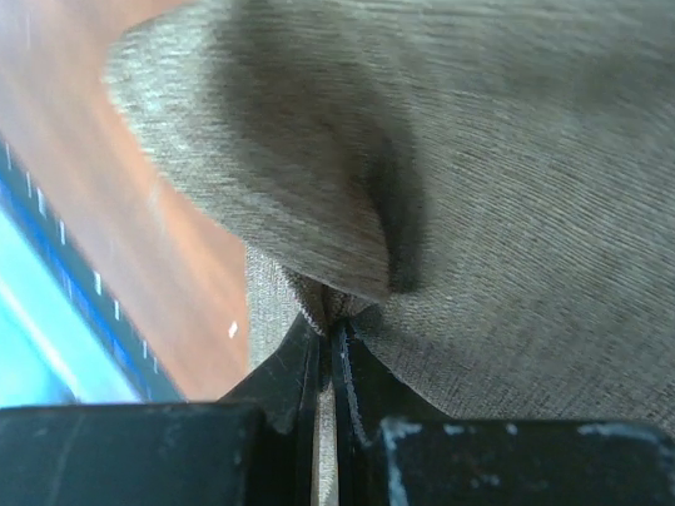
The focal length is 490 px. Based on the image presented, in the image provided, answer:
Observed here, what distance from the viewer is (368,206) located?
0.111 meters

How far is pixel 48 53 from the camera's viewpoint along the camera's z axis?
0.652ft

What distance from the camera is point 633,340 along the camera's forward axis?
3.42 inches

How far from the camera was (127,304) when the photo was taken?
32.7 cm

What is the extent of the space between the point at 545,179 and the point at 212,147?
0.065 meters

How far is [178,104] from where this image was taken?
106mm

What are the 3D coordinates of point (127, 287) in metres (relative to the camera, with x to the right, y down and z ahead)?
(-0.132, 0.022, 0.306)

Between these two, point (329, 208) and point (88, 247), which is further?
point (88, 247)

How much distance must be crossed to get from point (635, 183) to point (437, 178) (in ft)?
0.114

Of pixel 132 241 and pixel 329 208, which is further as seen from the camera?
pixel 132 241

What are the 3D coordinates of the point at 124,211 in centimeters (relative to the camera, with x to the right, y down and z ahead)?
(-10.3, -2.0, 23.6)

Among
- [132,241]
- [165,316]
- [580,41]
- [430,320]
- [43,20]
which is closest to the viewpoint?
[580,41]

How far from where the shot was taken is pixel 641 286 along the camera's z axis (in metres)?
0.081

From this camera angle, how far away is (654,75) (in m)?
0.066

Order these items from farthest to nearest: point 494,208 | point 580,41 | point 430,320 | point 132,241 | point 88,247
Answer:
point 88,247 > point 132,241 > point 430,320 > point 494,208 > point 580,41

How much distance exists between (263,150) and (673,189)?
0.236 ft

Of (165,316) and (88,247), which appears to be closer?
(165,316)

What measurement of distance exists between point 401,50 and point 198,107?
0.043 metres

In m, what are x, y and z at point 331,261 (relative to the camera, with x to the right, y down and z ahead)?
(-0.001, 0.002, 0.110)

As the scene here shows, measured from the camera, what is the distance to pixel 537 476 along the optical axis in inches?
1.22

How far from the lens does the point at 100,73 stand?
0.177m

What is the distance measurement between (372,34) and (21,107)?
0.246 meters

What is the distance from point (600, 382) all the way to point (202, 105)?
97mm
